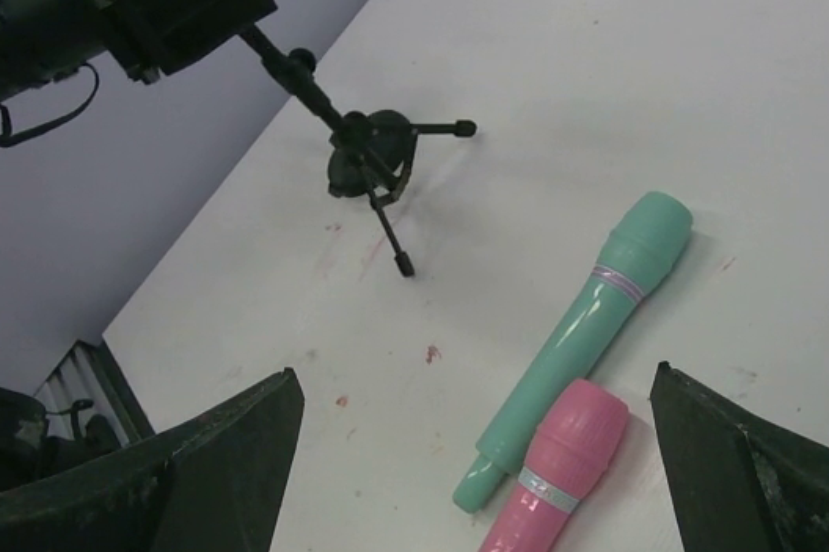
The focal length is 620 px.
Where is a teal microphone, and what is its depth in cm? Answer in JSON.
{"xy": [642, 250], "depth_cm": 38.0}
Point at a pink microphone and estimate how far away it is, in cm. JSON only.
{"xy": [577, 439], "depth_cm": 33.9}
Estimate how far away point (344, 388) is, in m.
0.52
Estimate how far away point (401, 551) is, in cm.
41.2
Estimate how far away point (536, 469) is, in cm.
34.5
